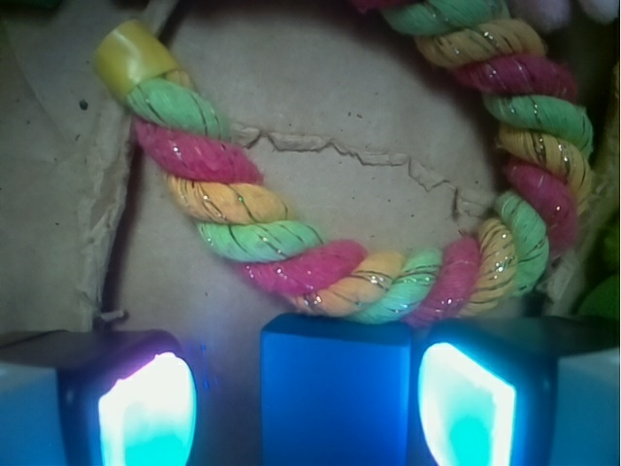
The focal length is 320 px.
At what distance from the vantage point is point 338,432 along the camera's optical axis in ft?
0.198

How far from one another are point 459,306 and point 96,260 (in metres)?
0.079

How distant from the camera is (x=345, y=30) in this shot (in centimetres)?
7.5

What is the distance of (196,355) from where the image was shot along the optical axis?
0.074m

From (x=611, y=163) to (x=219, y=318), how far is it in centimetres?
9.6

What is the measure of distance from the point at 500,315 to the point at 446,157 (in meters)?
0.042

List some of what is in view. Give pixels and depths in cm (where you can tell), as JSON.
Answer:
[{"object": "blue block", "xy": [335, 388], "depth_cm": 6.0}, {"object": "yellow end cap", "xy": [136, 53], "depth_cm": 5.5}, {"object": "rope toy", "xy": [320, 282]}, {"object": "brown paper floor", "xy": [341, 185], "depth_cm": 7.7}]

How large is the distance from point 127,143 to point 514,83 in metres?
0.083

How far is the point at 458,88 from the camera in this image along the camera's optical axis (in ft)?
0.252

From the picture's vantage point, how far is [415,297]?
0.213 ft

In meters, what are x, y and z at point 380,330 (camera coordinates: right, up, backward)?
(0.017, -0.019, -0.065)

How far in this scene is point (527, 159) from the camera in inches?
2.70

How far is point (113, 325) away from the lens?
2.82 inches

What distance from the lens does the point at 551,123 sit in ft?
0.204

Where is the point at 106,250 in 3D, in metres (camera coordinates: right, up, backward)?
(-0.042, -0.003, -0.070)
